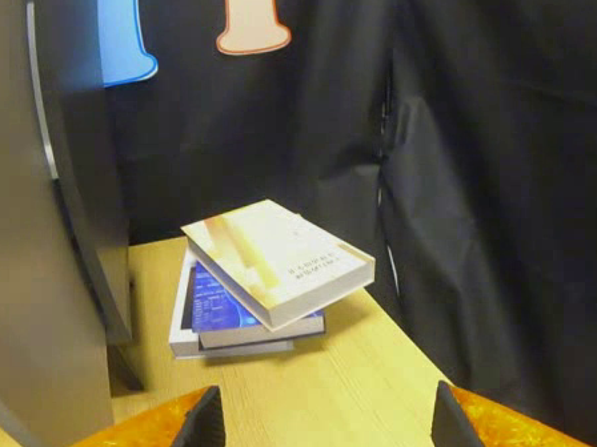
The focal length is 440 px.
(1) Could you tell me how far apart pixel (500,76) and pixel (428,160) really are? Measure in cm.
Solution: 27.7 centimeters
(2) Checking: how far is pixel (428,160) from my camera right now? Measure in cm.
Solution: 85.3 centimeters
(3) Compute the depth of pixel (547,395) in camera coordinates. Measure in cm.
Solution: 67.2 centimeters
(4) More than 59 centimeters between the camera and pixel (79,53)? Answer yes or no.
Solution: no
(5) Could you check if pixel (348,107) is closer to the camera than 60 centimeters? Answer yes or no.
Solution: no
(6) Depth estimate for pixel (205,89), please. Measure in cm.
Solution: 76.9 centimeters
